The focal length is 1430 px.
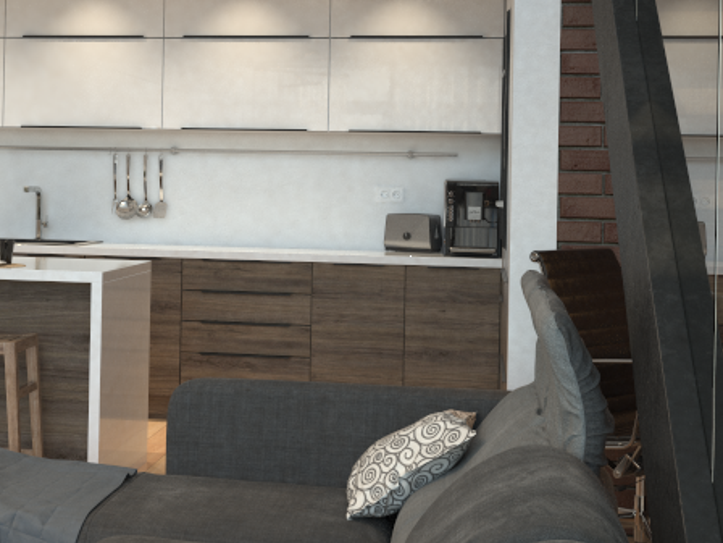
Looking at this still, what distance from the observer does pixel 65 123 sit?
7324 mm

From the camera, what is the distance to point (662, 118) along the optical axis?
8.29 ft

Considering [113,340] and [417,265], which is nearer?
[113,340]

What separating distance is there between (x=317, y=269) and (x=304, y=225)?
0.63 m

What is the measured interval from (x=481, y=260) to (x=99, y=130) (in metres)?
2.15

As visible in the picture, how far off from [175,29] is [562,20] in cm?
277

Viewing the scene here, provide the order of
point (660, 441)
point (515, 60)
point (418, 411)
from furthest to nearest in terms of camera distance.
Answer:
point (515, 60) → point (418, 411) → point (660, 441)

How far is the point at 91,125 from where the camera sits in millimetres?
7313

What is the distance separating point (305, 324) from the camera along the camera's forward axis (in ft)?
23.0

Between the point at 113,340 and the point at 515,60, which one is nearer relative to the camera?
the point at 515,60

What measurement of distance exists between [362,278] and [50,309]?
1922 mm

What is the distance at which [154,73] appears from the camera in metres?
7.27

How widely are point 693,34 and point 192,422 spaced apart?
2.12 m

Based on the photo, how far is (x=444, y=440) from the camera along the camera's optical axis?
3.49 metres

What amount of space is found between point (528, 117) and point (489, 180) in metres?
2.04

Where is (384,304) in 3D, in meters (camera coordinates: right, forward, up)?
(0.11, 6.98, -0.16)

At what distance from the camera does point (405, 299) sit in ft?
22.9

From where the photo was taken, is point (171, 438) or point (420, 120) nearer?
point (171, 438)

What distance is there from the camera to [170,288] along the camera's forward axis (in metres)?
7.06

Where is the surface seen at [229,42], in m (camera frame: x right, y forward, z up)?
(-0.67, 7.23, 1.16)

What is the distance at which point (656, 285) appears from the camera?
2286 mm

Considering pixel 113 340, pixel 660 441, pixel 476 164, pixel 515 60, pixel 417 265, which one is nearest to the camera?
pixel 660 441

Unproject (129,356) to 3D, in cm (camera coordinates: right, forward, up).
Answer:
(-93, 571, -34)
